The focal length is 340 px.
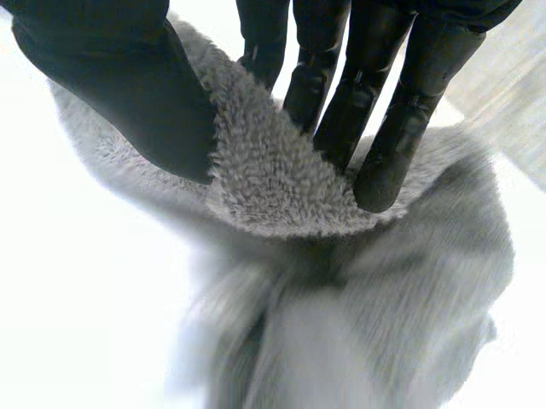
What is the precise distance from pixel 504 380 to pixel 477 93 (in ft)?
1.734

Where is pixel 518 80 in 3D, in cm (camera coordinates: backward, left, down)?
(-57.2, -42.7, -20.9)

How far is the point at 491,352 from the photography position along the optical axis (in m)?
0.292

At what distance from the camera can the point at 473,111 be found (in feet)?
2.073

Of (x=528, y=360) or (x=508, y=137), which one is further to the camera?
(x=508, y=137)

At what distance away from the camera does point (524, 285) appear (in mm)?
391

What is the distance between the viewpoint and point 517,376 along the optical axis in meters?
0.287

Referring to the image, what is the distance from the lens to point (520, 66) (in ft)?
1.859

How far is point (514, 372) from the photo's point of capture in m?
0.288

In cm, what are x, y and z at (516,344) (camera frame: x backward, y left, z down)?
(-31.2, -23.1, 13.4)

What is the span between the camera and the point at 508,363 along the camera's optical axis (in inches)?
11.49

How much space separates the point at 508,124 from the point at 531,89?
63 mm

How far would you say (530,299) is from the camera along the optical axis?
375 millimetres

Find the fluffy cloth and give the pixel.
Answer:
[274, 170]

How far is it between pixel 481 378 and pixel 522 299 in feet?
0.500

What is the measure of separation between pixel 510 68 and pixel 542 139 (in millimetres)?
134

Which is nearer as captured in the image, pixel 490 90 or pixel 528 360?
pixel 528 360
